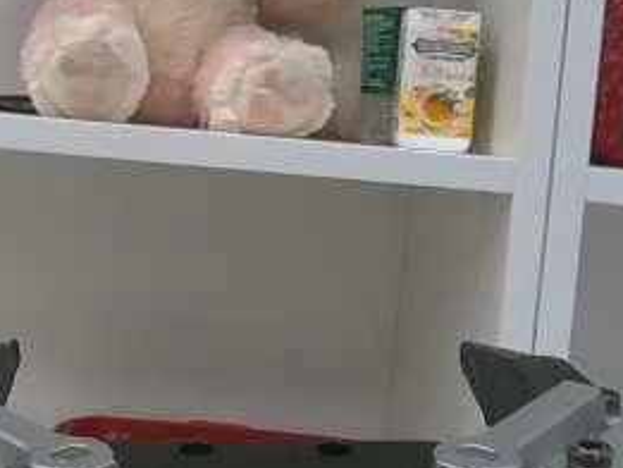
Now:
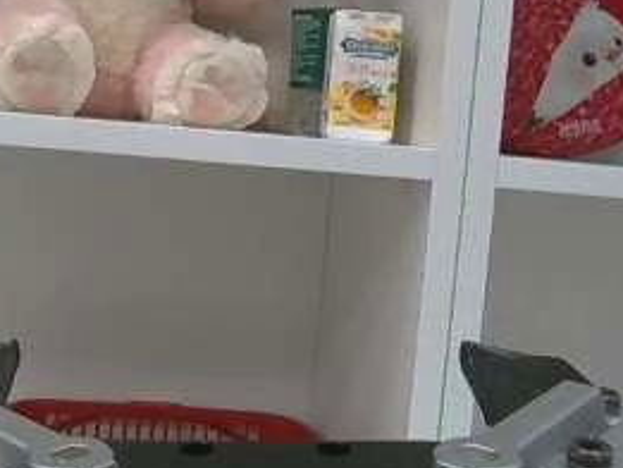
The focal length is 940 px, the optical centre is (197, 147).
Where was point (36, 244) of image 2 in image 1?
[99, 256]
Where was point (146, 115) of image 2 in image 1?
[204, 122]
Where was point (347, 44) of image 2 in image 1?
[419, 45]
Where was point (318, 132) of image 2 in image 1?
[389, 140]
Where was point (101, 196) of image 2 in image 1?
[165, 207]
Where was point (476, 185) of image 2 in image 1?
[561, 198]
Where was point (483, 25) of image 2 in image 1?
[570, 22]
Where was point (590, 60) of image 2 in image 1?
out of view
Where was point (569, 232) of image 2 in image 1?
out of view
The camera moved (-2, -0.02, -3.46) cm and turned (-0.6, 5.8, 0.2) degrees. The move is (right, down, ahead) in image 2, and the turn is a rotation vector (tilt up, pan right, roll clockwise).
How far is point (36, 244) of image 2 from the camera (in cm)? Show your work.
Same point in image 1: (99, 256)
Lens distortion: small
With the camera's turn undone = (99, 256) rotated by (0.6, -5.8, -0.2) degrees = (2, 248)
Disparity in x = 2 − 36 = -34 px
Pixels from centre = 2 − 197 = -195 px
Depth = (focal length × move right − pixels from centre × move ahead) ÷ disparity = (940 × (-2) − (-195) × (-3.46)) ÷ (-34) = (-1880 − 674.7) ÷ (-34) = -2554.7 ÷ (-34) = 75.1 cm
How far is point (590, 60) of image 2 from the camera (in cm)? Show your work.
Same point in image 1: out of view, so can't triangulate
Estimated depth ≈ 70.3 cm
